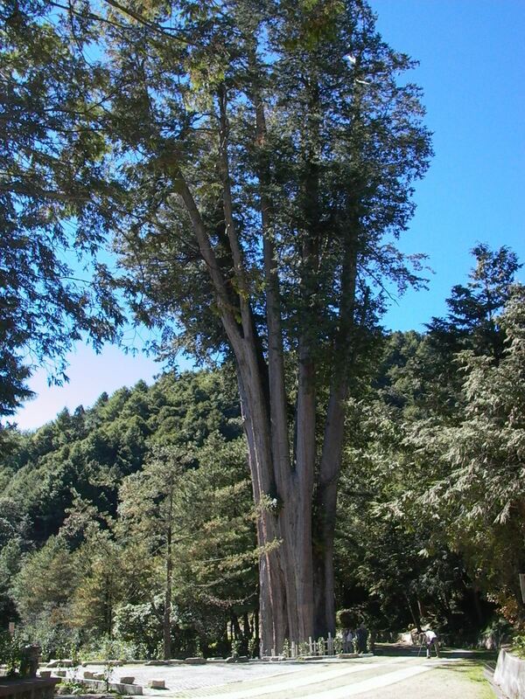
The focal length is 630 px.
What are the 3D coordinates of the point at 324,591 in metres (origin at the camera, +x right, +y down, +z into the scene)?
(1.73, 6.78, 17.72)

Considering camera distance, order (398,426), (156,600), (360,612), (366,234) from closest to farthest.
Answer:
(398,426) → (366,234) → (156,600) → (360,612)

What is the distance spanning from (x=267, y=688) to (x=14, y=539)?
6069 centimetres

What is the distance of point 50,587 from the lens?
126 feet

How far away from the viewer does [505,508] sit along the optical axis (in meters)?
10.9

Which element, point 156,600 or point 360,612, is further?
point 360,612

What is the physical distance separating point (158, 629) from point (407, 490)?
51.2ft

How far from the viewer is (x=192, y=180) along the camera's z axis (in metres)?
19.5

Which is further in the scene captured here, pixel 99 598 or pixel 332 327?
pixel 99 598

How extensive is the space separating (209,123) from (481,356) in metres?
11.3

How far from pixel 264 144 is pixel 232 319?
5332 millimetres

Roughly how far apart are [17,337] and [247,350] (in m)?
10.9

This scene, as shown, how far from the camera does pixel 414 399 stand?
16969 millimetres

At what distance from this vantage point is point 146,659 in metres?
24.1

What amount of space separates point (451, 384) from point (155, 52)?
11297mm

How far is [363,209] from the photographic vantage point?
58.5 feet

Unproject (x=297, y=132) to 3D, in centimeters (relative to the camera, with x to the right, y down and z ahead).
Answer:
(106, -653, 1898)

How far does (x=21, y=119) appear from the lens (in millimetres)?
7934

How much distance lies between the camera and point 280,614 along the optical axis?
16.8 meters

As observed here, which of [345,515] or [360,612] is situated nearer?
[345,515]

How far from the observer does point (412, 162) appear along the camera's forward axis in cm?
1873

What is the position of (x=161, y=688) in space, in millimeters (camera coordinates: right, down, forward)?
(-1721, 5773, 10758)

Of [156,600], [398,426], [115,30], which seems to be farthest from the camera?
[156,600]
